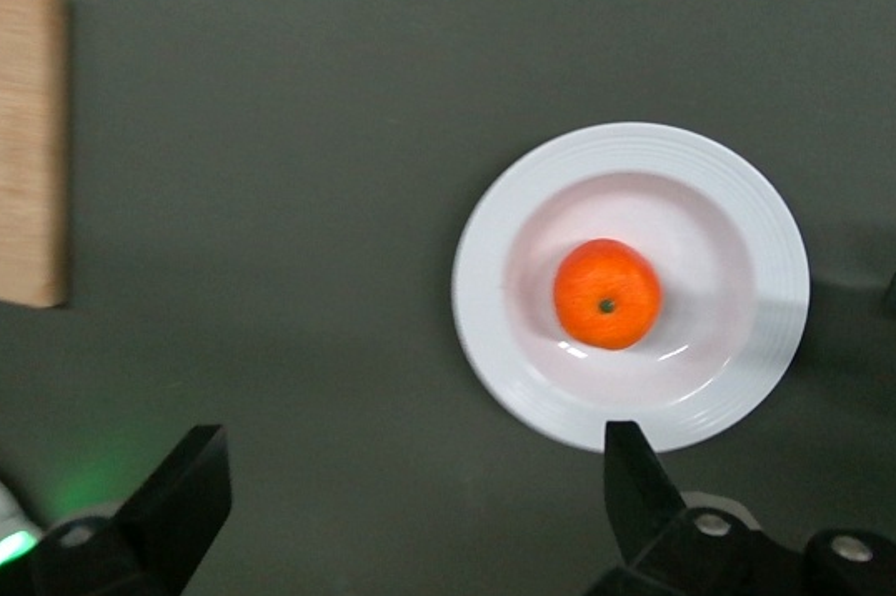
Operator: Estimate the gripper-frame move that brings the fingertips to the plate at column 657, row 188. I need it in meters.
Robot: 0.136 right, then 0.061 up, then 0.255 forward
Operator: Which gripper-frame move puts the fingers right at the orange at column 608, row 290? I need it in meters.
Robot: 0.100 right, then 0.001 up, then 0.226 forward
